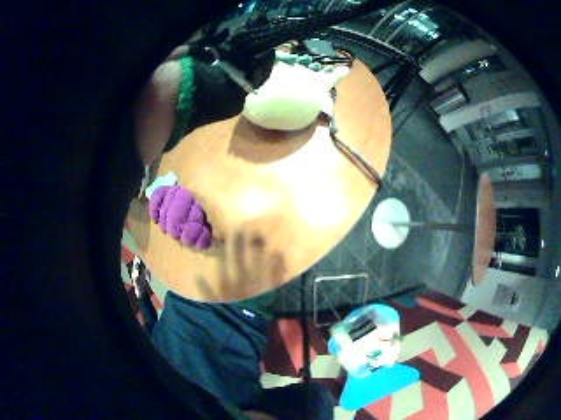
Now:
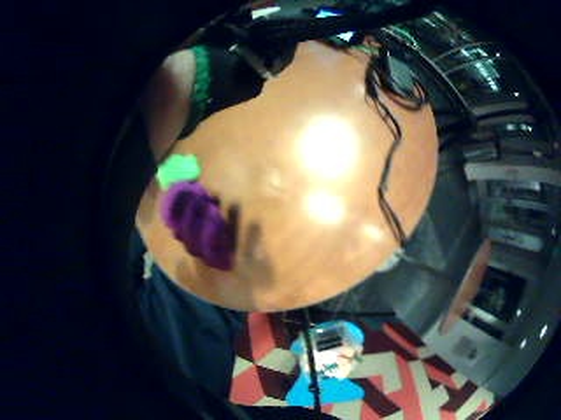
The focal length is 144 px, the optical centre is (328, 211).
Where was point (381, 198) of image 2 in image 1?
[335, 140]
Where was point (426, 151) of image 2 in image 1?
[371, 96]
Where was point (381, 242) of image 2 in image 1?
[352, 183]
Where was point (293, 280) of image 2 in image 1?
[275, 243]
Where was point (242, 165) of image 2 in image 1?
[211, 156]
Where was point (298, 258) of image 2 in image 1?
[273, 216]
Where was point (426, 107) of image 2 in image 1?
[362, 65]
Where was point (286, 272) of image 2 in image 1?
[266, 235]
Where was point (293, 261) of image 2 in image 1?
[269, 222]
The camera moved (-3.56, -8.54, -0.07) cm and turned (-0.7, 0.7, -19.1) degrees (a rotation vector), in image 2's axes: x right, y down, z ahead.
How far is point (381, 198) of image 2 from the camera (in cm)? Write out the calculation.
Match in image 1: (335, 140)
Lens distortion: too large to triangulate
Depth by eye ≈ 21.2 cm
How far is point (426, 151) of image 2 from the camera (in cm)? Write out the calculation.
Match in image 1: (371, 96)
Lens distortion: too large to triangulate
Depth by eye ≈ 23.7 cm
